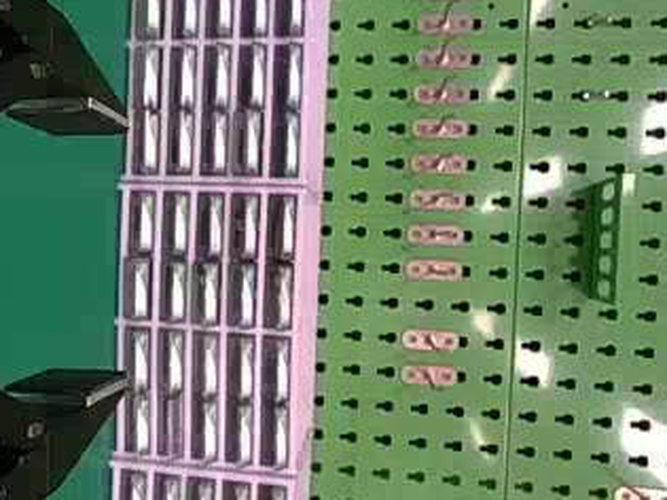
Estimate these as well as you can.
Depth estimate for the point at [365, 104], please. I need it in mm.
Answer: 661 mm.
Give me the range from the camera to the point at [70, 352]. I need it in mm.
Answer: 481 mm.
What's the distance between the point at [433, 187] and the point at [458, 354]? I need it in mm.
Answer: 239 mm.
Taking depth into account, what's the distance between the point at [365, 104] and the point at [640, 409]? I need it in mm.
Answer: 567 mm.
depth from camera for the point at [433, 187]
I need it in mm.
Answer: 650 mm.
